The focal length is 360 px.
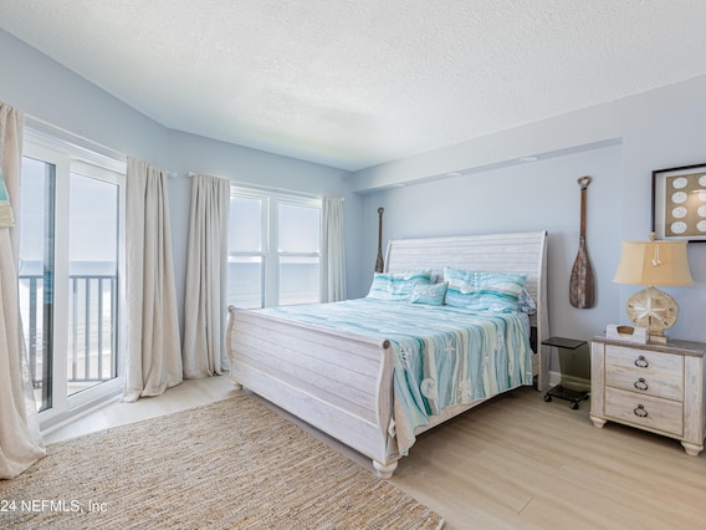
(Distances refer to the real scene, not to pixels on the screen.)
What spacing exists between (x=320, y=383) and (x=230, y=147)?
123 inches

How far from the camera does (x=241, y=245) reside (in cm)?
456

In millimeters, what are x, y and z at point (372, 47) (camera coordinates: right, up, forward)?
(126, 1383, 2308)

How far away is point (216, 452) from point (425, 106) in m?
3.12

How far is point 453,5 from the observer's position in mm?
1903

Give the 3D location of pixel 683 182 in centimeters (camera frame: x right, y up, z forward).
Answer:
(244, 61, 257)

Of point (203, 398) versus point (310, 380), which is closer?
point (310, 380)

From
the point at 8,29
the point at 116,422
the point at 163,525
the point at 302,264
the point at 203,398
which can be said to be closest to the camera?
the point at 163,525

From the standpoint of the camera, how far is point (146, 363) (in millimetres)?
3413

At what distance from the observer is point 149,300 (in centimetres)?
344

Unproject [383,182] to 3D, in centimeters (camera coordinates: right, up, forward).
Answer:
(43, 115, 505)

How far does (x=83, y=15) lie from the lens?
212 centimetres

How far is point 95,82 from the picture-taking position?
2.93 metres

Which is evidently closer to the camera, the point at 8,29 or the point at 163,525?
the point at 163,525

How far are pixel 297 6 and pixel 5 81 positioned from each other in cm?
187

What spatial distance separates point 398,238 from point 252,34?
11.0 ft

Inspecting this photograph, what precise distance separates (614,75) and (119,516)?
4052 millimetres

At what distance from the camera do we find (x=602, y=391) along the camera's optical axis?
2606 millimetres

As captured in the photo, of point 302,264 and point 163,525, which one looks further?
point 302,264

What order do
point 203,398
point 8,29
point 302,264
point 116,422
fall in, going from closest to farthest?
point 8,29 < point 116,422 < point 203,398 < point 302,264

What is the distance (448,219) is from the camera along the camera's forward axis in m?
4.52

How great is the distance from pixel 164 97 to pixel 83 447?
270cm

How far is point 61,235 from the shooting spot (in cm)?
284
